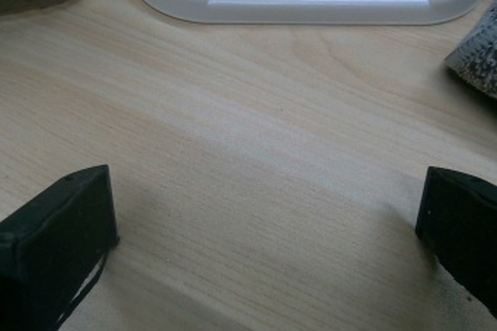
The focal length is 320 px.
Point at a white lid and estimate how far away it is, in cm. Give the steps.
Location: (255, 2)
Opposite edges: (147, 2), (475, 2)
Apparent size = 475 - 147 = 328 px
Real size ≈ 14.3 cm
Depth = focal length * real size / apparent size = 320 * 14.3 / 328 = 14.0 cm
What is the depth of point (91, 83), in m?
0.125
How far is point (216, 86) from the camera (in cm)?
12.4
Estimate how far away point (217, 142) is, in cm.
11.2
